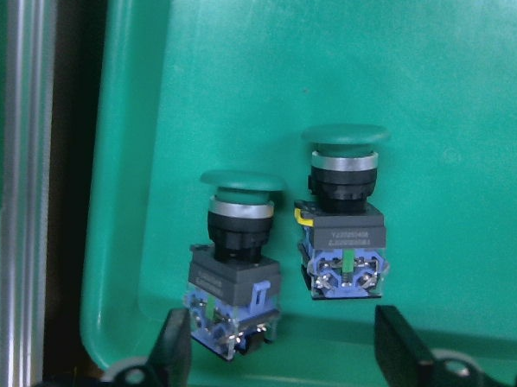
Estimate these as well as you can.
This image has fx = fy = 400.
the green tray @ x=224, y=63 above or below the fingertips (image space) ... Above.
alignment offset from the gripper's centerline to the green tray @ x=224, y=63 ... 25 millimetres to the left, 109 millimetres up.
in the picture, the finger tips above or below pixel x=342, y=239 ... Below.
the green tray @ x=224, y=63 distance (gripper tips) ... 120 millimetres.
